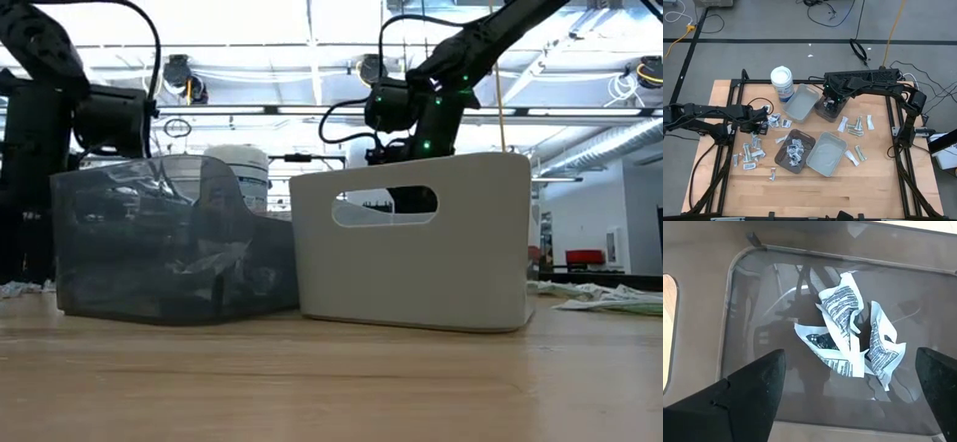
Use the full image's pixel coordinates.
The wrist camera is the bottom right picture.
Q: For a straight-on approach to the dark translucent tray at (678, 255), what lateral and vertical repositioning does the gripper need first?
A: Left: 0.079 m; up: 0.043 m
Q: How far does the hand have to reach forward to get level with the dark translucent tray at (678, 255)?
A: 0.017 m
